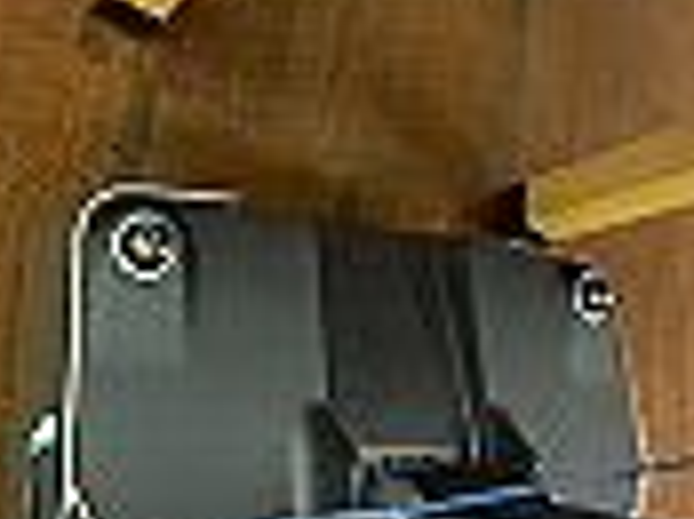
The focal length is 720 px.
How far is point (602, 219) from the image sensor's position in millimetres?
1108

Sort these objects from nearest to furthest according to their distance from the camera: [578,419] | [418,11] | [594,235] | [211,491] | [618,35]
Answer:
[211,491]
[578,419]
[418,11]
[594,235]
[618,35]

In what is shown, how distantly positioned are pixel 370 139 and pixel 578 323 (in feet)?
1.41

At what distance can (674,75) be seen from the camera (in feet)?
5.08

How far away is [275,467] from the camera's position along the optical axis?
1.979ft

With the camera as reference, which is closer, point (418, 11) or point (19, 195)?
point (19, 195)

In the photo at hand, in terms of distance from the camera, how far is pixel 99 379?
55.2cm

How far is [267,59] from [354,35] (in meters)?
0.17

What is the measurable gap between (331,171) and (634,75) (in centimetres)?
75.7

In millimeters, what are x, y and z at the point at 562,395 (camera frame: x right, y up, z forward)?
(233, -148, 813)

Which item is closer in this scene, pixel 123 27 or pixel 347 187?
pixel 123 27

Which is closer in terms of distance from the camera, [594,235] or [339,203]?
[339,203]

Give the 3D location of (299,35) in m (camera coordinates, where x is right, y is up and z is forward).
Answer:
(-0.073, 0.335, 1.079)

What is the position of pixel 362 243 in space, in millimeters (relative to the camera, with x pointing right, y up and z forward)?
(16, 17, 779)

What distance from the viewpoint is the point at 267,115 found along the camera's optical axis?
102.2 cm

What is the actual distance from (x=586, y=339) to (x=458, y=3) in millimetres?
681

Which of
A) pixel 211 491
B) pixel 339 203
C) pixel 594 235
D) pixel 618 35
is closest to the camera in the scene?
pixel 211 491

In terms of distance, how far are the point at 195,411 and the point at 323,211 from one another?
50.7 centimetres

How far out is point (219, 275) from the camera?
0.63 m

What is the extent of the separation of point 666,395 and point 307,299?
37.30 inches

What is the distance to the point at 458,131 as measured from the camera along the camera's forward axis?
1.22 metres

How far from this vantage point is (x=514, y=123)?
128.5 centimetres

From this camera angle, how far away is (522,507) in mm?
548
